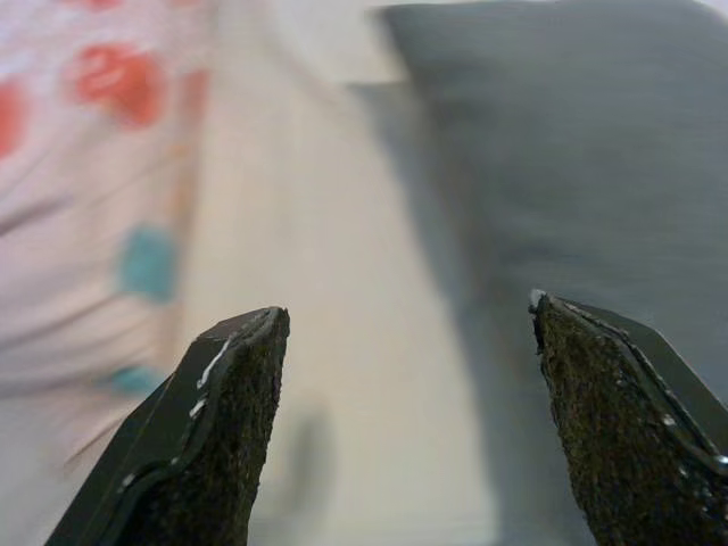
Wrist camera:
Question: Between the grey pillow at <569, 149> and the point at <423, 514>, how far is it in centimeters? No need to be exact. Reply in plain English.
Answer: Close to 21 centimeters.

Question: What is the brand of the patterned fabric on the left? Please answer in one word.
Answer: Indeterminable

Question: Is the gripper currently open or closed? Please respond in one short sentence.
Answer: The gripper is open.

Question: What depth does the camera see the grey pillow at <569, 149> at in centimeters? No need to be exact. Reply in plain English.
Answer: 24 centimeters, roughly.

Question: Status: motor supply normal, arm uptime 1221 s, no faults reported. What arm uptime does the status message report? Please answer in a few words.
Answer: 1221 s

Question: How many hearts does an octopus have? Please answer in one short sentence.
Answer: An octopus has three hearts.

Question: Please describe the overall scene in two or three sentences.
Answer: Two dark gripper fingers with worn, rough inner surfaces are visible in the lower part of the view, with a gap between them. Behind them, out of focus, a grey, cushion-like object lies on the right on a pale surface. On the left there is a light pink fabric with red and teal patterns.

